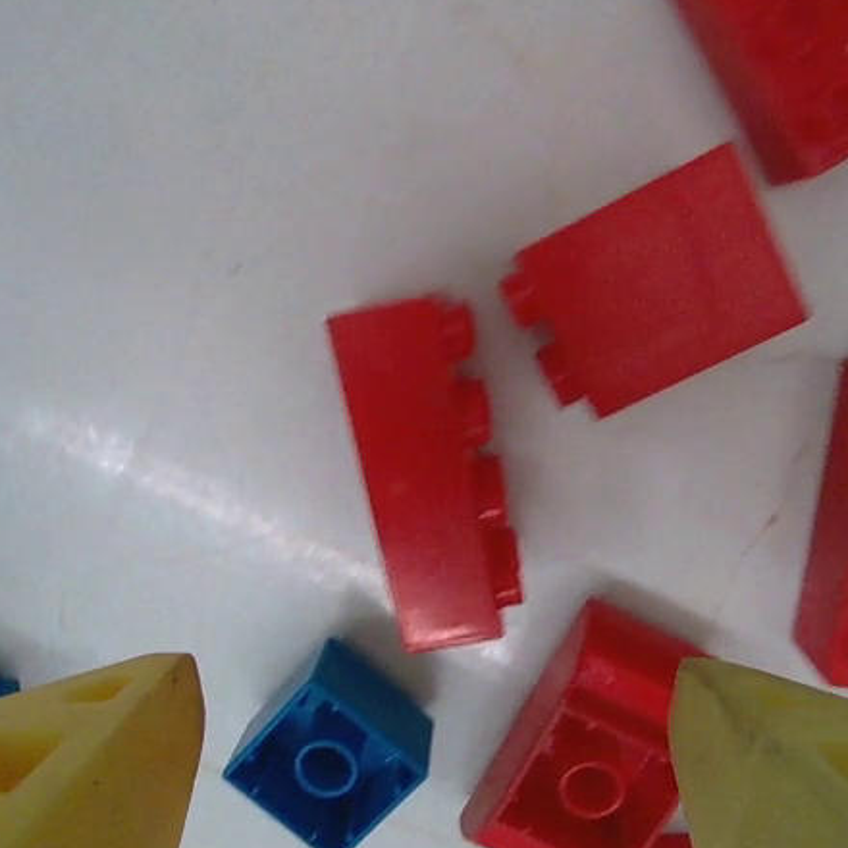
### If the frame were rotated by one half-turn, where would the red lego @ (586, 771) sit relative to the small upside-down blue lego @ (330, 746), right or left?
left

### Counting the small upside-down blue lego @ (330, 746) and the red lego @ (586, 771), how many lie further left in the image than the red lego @ (586, 771): none or one?
one

